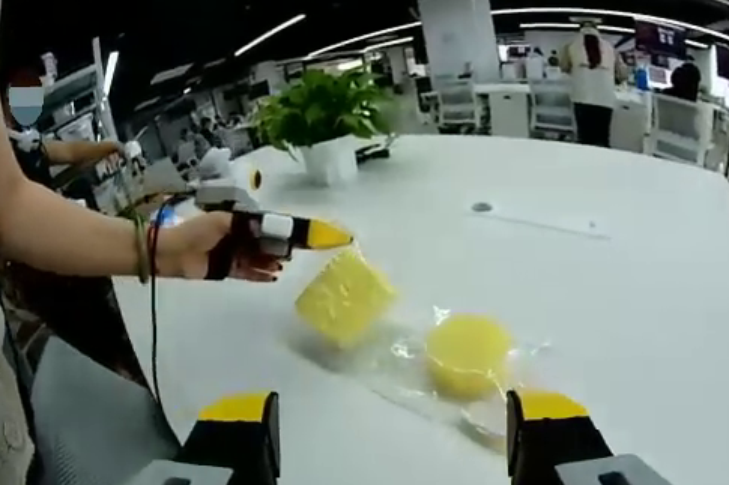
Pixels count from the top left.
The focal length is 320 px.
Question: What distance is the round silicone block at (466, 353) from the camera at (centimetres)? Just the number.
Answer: 27

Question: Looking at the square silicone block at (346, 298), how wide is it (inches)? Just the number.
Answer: 4

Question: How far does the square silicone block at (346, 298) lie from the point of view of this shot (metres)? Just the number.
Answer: 0.34

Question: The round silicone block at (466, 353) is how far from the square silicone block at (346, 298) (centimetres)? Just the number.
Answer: 14

